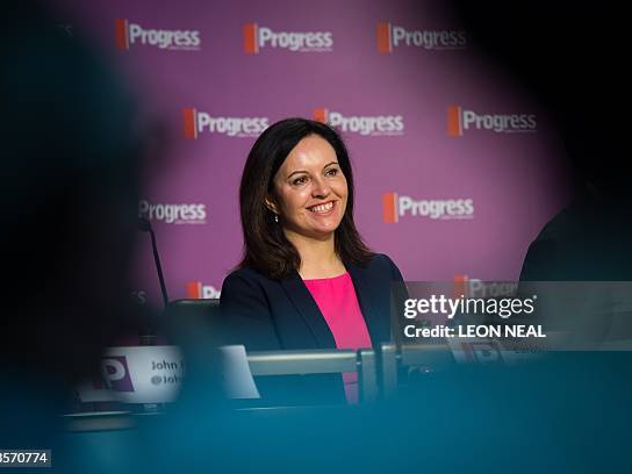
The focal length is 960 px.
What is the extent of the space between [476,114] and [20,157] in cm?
232

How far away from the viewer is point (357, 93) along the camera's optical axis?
4752mm

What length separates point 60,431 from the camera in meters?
1.30

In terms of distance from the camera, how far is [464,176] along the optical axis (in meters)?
4.76

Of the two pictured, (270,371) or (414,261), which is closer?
(270,371)

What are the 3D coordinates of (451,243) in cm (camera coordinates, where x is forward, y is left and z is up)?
(475, -67, -3)

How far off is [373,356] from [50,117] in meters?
3.19

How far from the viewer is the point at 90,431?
130 cm

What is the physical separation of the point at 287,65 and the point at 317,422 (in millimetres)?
3667

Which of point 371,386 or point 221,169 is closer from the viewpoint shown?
point 371,386

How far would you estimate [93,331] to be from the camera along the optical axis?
10.8ft

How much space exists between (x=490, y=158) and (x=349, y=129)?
0.72 meters

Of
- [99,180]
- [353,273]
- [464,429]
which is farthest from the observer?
[99,180]

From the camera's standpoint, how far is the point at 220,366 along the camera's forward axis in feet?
4.62

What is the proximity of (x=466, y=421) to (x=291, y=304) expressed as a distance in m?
0.97

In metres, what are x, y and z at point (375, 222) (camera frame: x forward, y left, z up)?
(4.75, -0.30, 0.07)

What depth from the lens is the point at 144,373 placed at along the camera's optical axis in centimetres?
139

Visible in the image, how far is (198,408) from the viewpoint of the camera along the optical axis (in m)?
1.30

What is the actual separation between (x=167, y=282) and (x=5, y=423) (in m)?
3.32

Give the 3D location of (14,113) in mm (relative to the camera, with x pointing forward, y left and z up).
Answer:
(3647, 1137, 467)

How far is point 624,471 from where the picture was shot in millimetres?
1203

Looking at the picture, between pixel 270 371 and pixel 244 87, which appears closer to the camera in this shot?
pixel 270 371

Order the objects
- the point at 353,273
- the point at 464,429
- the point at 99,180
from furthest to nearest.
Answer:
the point at 99,180 > the point at 353,273 > the point at 464,429
